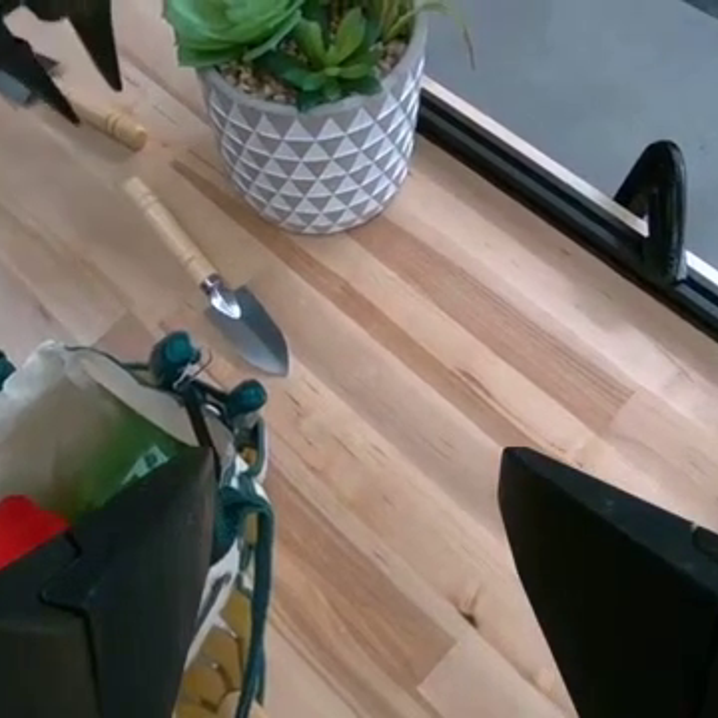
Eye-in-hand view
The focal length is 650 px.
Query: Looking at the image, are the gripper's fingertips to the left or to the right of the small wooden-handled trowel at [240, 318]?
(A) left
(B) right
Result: B
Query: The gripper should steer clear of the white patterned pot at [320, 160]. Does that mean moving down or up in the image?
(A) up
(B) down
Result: B
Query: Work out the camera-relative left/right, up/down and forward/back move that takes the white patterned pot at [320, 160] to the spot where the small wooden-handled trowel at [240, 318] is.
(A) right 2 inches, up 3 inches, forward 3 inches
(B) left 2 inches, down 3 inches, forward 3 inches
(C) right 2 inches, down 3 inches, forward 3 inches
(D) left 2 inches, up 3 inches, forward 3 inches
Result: B
